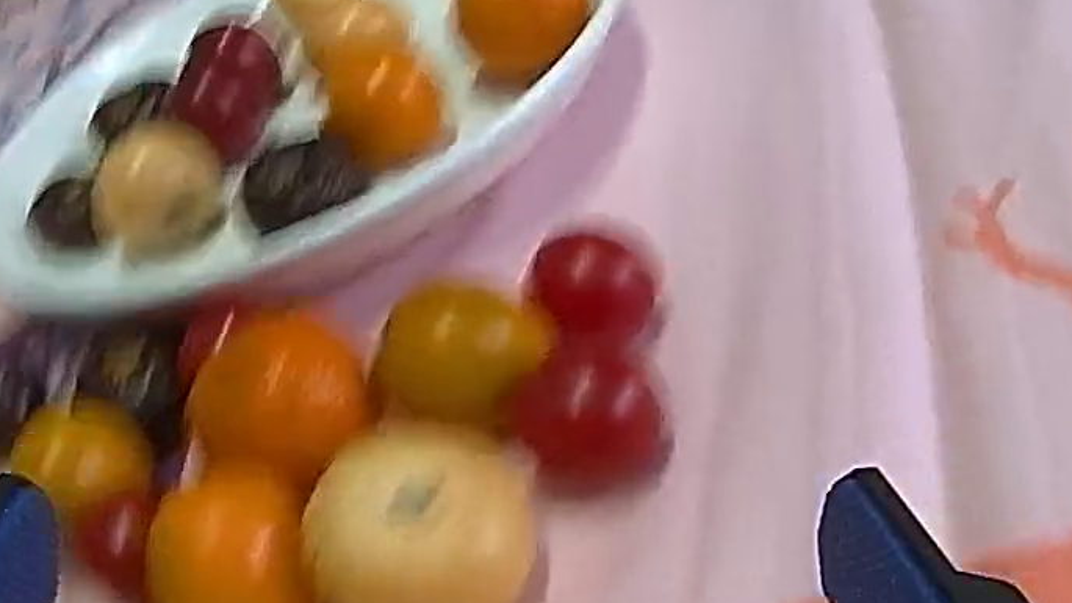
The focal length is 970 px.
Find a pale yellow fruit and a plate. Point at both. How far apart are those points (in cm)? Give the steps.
Pale yellow fruit: pixel (423, 531), depth ≈ 16.3 cm
Plate: pixel (63, 265), depth ≈ 32.4 cm
Offset across the image ≈ 13.7 cm
Depth offset = 32.4 - 16.3 = 16.1 cm
Distance = √(offset across the image² + depth offset²) = √(13.7² + 16.1²) = 21.1 cm
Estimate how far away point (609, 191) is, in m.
0.27
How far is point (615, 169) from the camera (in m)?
0.28
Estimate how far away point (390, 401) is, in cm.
20.6
